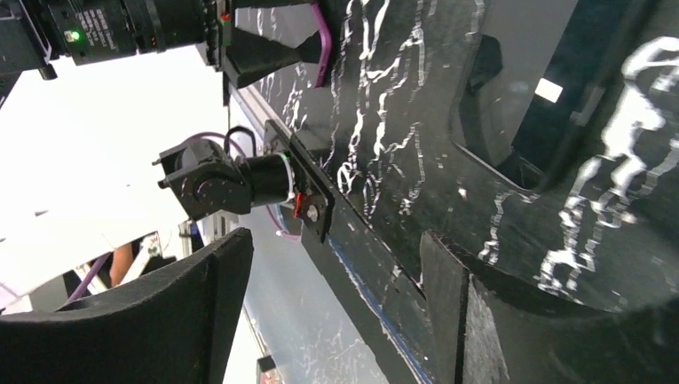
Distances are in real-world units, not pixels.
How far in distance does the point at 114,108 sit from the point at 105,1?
0.403m

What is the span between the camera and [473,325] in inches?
3.22

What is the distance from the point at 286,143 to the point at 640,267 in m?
0.404

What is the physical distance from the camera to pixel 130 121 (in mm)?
671

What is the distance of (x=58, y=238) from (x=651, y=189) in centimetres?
46.0

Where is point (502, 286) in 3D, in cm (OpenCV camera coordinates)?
(3.7, 2.1, 8.5)

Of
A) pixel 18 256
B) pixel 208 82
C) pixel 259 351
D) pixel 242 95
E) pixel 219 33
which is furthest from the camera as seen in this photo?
pixel 259 351

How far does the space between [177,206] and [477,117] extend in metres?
0.318

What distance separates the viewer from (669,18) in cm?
14.0

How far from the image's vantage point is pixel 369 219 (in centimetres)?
35.7

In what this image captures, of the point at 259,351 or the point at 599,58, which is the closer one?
the point at 599,58

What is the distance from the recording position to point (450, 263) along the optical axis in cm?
10.1

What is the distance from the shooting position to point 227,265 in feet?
0.387

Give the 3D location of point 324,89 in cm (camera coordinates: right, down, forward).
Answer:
(-1.5, -10.5, 39.3)

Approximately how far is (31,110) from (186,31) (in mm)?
430

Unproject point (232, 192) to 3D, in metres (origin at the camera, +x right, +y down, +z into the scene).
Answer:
(-0.116, 0.000, 0.425)

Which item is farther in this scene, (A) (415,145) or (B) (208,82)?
(B) (208,82)

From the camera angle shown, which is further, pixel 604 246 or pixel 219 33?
pixel 219 33

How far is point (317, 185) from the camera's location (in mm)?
435

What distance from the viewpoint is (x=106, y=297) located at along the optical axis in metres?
0.082

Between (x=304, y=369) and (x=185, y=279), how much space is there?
1.858 feet

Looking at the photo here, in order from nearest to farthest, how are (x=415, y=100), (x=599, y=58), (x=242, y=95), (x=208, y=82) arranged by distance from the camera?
(x=599, y=58), (x=415, y=100), (x=242, y=95), (x=208, y=82)

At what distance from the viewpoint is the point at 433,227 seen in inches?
11.02
